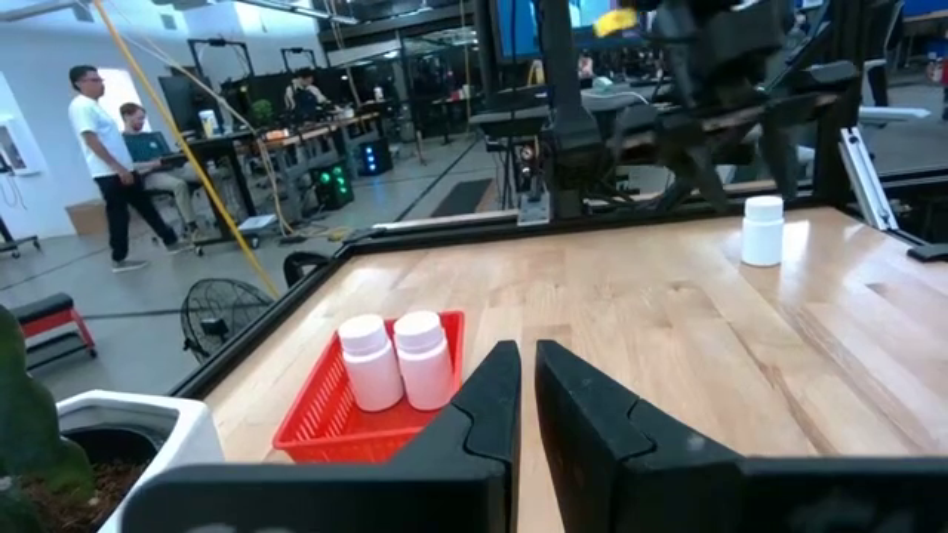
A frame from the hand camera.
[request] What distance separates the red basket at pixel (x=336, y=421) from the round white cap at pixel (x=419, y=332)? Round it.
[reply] 9 cm
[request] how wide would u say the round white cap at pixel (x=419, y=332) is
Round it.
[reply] 4 cm
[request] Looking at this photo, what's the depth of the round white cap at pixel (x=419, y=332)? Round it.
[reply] 36 cm
